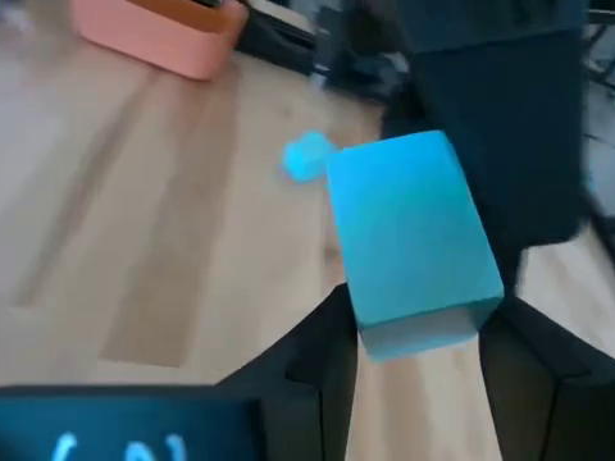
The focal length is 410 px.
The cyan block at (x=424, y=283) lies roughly 2.9 cm from the fingertips.
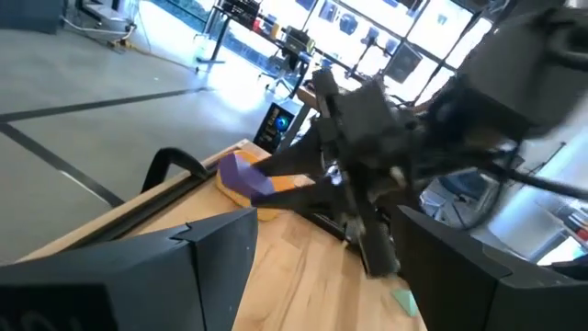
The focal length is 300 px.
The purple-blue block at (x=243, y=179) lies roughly 14.6 cm from the fingertips.
